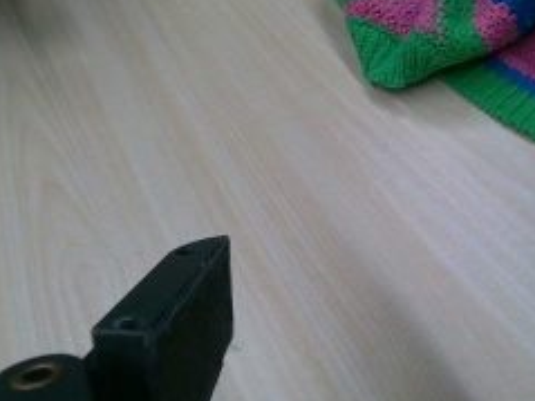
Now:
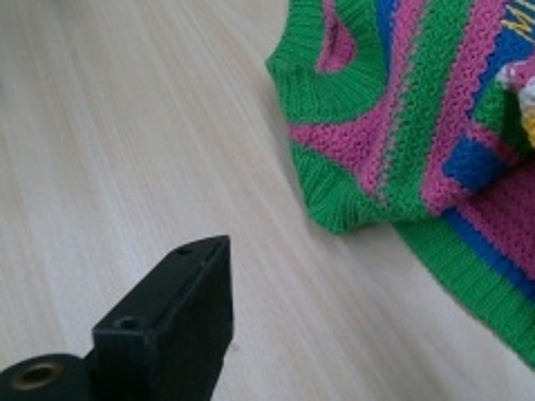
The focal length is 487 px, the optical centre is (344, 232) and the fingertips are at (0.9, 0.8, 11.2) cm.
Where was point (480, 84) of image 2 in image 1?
out of view
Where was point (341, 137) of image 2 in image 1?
[394, 5]
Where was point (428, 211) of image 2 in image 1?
[482, 40]
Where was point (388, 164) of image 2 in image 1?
[442, 4]
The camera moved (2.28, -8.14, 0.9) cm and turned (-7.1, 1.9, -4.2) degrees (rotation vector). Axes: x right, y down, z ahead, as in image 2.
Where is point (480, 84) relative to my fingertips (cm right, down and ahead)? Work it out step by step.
Match in image 1: out of view, so can't triangulate
Estimated depth ≈ 16.7 cm
Right of the camera = (x - centre x) * depth / focal length = (480 - 344) * 16.7 / 487 = 4.7 cm
Down from the camera = (y - centre y) * depth / focal length = (84 - 232) * 16.7 / 487 = -5.1 cm
From the fingertips = (right, down, depth) - fingertips = (4.7, -5.1, 16.7) - (0.9, 0.8, 11.2) = (3.8, -5.9, 5.5) cm
Would the fingertips close on that exact spot? no
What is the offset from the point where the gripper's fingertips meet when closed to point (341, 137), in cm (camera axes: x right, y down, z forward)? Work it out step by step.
Match in image 1: (394, 5)
Lens distortion: small
Without the rotation = (394, 5) rotated by (7.1, -1.9, 4.2) degrees = (400, -68)
Parallax in y = -68 - 137 = -205 px
Pixels from centre = -68 - 232 = -300 px
Depth = (focal length * move down - pixels from centre * move ahead) / parallax = (487 * (-8.14) - (-300) * 0.9) / (-205) = (-3964.18 - (-270)) / (-205) = -3694.18 / (-205) = 18.0 cm
Right of the camera = (x - centre x) * depth / focal length = (341 - 344) * 18.0 / 487 = -0.1 cm
Down from the camera = (y - centre y) * depth / focal length = (137 - 232) * 18.0 / 487 = -3.5 cm
From the fingertips = (right, down, depth) - fingertips = (-0.1, -3.5, 18.0) - (0.9, 0.8, 11.2) = (-1.0, -4.3, 6.8) cm
Would the fingertips close on that exact spot? no
